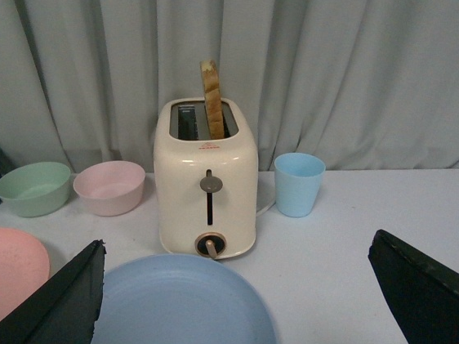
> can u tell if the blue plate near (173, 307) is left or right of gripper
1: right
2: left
2
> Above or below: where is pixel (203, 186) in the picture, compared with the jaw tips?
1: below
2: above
2
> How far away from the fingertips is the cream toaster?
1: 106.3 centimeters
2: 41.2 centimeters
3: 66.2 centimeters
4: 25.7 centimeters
4
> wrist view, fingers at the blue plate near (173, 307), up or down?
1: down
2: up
1
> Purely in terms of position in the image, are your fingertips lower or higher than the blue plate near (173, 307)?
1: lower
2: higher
2
